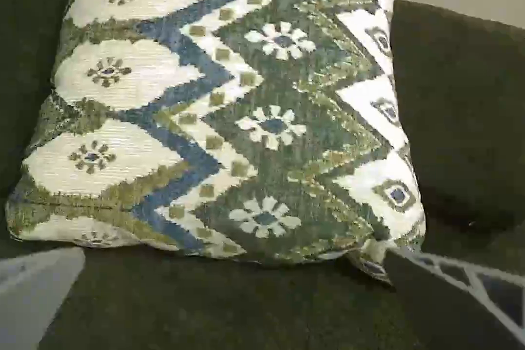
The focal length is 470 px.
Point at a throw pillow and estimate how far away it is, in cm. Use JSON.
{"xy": [219, 89], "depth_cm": 41.7}
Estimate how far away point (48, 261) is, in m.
0.104
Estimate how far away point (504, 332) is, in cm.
7.1
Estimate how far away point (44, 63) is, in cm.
54.6
